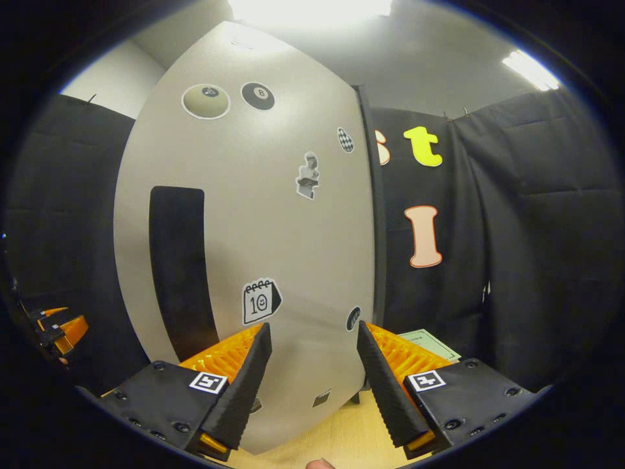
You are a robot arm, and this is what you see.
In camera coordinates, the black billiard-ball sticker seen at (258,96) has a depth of 13.8 cm.
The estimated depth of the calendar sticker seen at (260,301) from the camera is 14.1 cm.
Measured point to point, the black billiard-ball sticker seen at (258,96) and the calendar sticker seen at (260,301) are 19.2 cm apart.
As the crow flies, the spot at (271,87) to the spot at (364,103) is 27.9 cm.
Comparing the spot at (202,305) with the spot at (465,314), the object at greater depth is the spot at (465,314).
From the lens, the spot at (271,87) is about 15.0 cm away.
